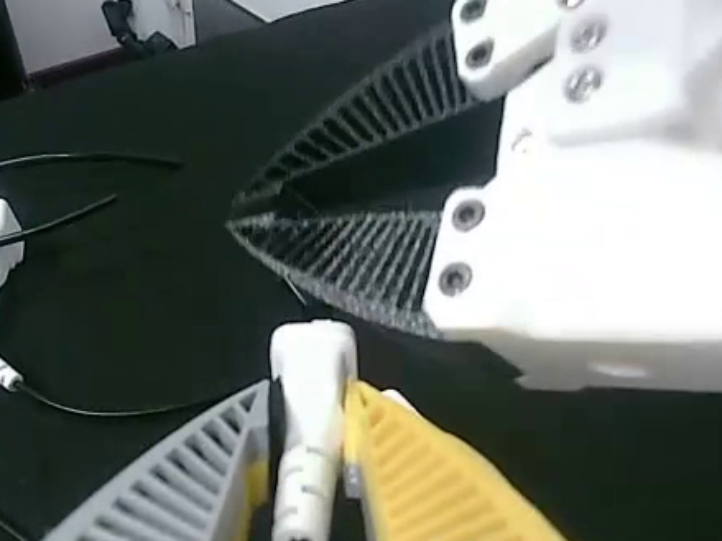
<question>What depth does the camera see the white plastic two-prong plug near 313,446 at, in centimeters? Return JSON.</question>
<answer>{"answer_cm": 11.7}</answer>
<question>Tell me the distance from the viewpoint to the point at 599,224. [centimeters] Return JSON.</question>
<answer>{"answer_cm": 10.6}</answer>
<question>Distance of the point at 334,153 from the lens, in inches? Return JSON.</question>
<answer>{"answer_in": 6.1}</answer>
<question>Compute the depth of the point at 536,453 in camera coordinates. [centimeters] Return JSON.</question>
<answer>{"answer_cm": 31.3}</answer>
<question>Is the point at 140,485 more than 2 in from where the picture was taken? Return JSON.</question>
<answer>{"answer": true}</answer>
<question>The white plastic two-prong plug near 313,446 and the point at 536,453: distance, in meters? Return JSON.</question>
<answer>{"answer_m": 0.216}</answer>
